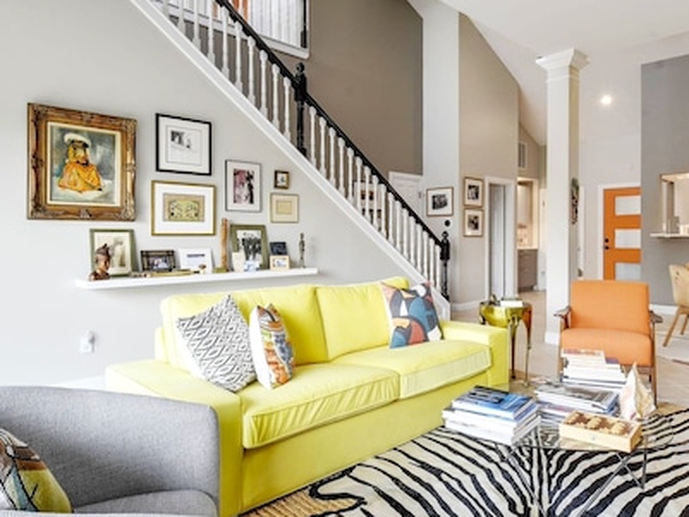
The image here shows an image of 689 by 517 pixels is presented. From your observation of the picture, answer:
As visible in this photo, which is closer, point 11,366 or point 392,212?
point 11,366

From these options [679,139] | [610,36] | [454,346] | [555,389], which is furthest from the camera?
[679,139]

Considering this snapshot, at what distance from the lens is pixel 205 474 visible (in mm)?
1600

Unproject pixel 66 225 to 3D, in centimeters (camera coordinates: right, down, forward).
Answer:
(-181, -22, 363)

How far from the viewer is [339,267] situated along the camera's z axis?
509 cm

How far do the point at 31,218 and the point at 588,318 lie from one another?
3803 millimetres

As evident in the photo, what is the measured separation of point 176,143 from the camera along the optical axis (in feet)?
13.3

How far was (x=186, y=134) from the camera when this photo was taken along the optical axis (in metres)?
4.10

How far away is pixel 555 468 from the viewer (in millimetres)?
2579

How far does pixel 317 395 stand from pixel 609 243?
26.8ft

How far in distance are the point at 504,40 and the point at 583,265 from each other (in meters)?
4.24

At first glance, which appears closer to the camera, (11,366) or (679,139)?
(11,366)

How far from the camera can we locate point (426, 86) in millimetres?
7712

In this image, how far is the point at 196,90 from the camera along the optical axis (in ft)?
13.6

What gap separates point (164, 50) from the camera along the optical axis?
3976mm

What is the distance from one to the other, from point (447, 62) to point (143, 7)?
4.72m

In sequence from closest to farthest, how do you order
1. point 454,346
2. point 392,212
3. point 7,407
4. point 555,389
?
point 7,407
point 555,389
point 454,346
point 392,212

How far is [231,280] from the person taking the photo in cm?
437

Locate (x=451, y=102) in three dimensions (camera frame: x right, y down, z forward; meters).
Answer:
(1.50, -2.20, 7.39)

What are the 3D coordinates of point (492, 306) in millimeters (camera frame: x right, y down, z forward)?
(1027, 326, 3714)

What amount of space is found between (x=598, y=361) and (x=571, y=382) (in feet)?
0.56

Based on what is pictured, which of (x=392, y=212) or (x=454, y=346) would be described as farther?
(x=392, y=212)

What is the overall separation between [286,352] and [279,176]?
2.41 m
